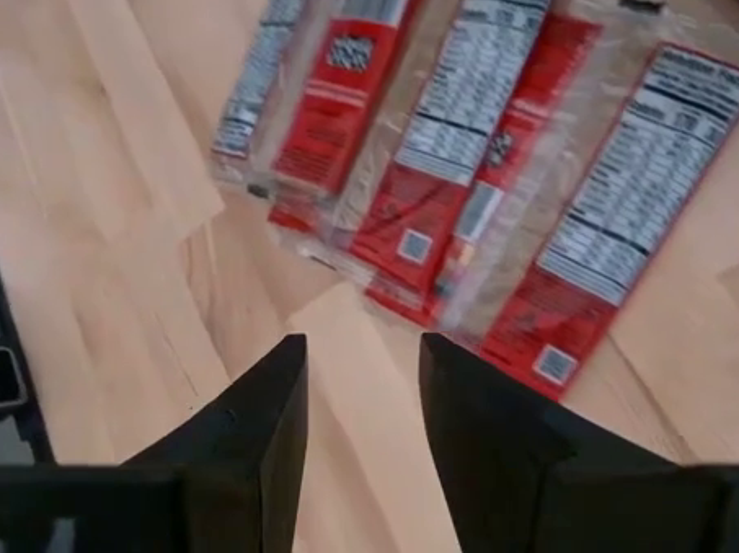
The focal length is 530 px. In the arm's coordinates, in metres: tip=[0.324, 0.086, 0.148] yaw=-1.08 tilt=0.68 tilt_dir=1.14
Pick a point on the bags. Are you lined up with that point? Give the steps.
Bags: pixel (486, 129)
Where the gripper would land if it went straight down: (485, 351)
Error right in the picture ~ 0.009 m
Error up in the picture ~ 0.098 m
Picture right, in the arm's axes = (cos(yaw), sin(yaw)) = (cos(-1.08), sin(-1.08)) = (0.471, -0.882)
Picture up, in the arm's axes = (-sin(yaw), cos(yaw)) = (0.882, 0.471)
Move = error right * picture right + error up * picture up = 0.009 * (0.471, -0.882) + 0.098 * (0.882, 0.471) = (0.091, 0.038) m
Goal = tip + move = (0.324, 0.086) + (0.091, 0.038) = (0.415, 0.124) m
Distance to move = sqrt(0.091**2 + 0.038**2) = 0.099 m
Lined up (within 0.02 m)? 0.099 >= 0.02, so no
